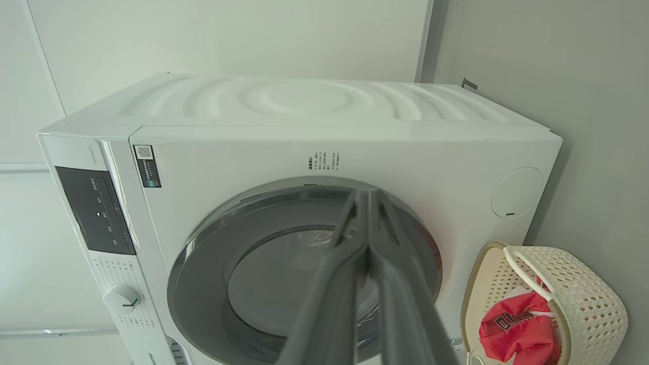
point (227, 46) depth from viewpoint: 84.0 centimeters
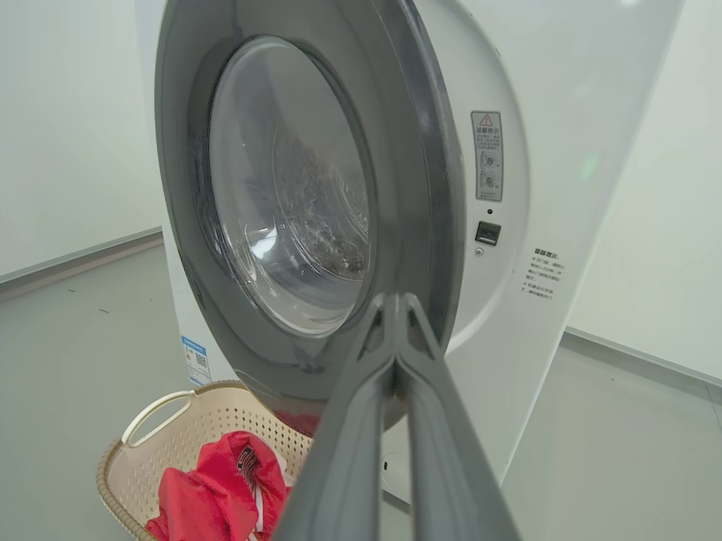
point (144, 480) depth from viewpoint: 47.1 centimeters
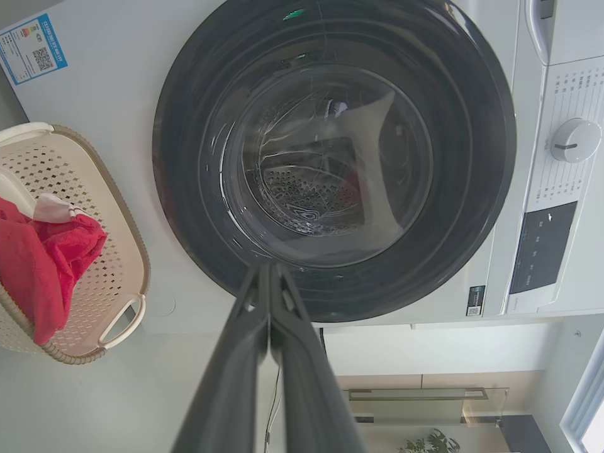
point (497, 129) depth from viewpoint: 33.9 centimeters
